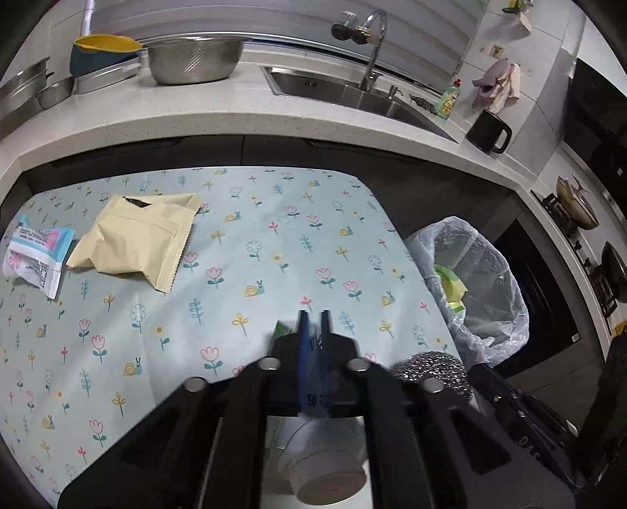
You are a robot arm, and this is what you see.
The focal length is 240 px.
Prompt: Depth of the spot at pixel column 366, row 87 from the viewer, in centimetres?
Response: 72.5 cm

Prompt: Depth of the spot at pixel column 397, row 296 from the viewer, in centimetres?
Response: 25.1 cm

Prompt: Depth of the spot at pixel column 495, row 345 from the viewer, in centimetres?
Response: 25.1 cm

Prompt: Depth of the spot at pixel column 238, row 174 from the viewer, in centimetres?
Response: 31.7 cm

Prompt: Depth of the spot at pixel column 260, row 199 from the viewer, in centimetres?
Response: 29.2 cm

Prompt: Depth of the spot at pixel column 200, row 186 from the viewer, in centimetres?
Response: 28.4 cm

